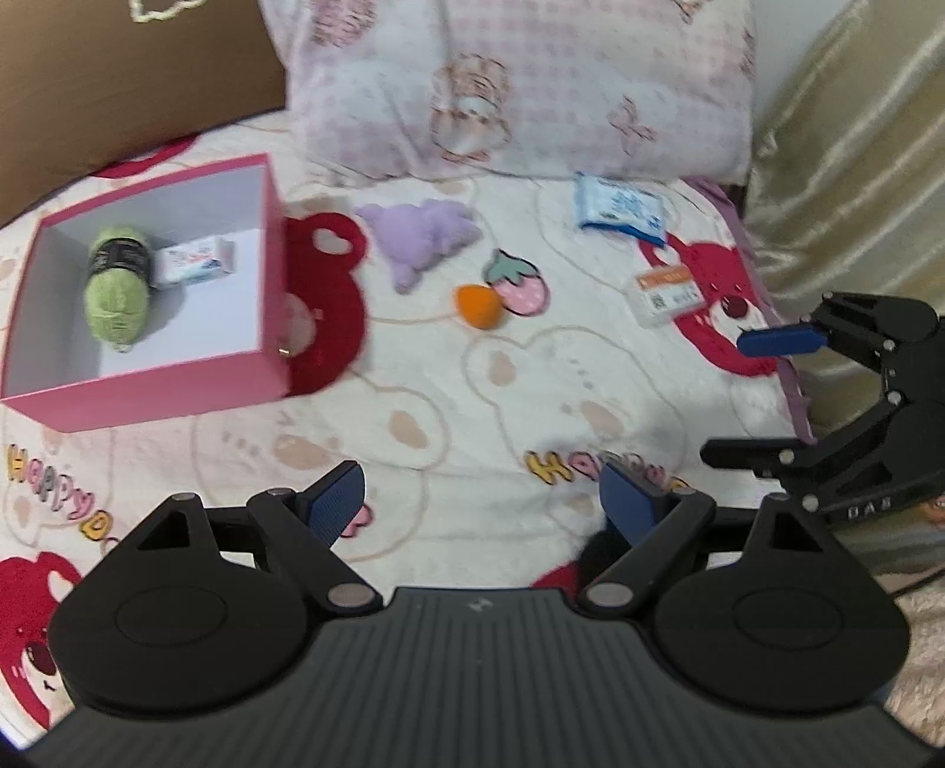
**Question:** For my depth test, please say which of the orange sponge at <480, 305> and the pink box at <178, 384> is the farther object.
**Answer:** the orange sponge

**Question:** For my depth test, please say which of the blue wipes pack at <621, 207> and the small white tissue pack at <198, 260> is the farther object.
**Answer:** the blue wipes pack

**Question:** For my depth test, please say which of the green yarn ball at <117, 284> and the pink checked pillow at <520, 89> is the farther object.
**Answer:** the pink checked pillow

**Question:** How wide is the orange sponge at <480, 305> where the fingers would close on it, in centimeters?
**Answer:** about 5.0 cm

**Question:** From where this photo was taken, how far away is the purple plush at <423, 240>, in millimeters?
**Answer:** about 429 mm

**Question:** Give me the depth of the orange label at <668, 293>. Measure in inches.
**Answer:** about 18.3 in

